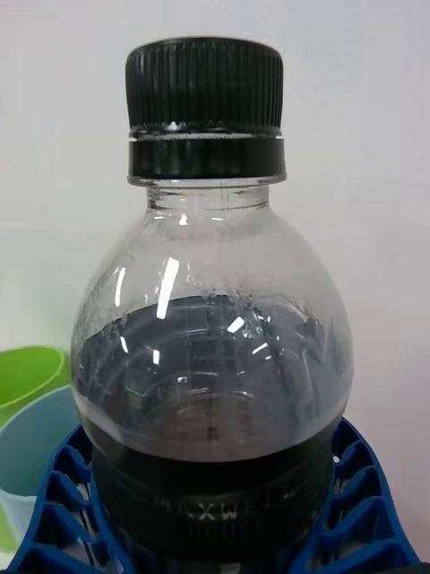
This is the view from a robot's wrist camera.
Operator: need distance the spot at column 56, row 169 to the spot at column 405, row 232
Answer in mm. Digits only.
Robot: 342
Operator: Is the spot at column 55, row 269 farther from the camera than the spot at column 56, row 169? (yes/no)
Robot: Yes.
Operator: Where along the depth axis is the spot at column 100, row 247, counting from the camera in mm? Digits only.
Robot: 382
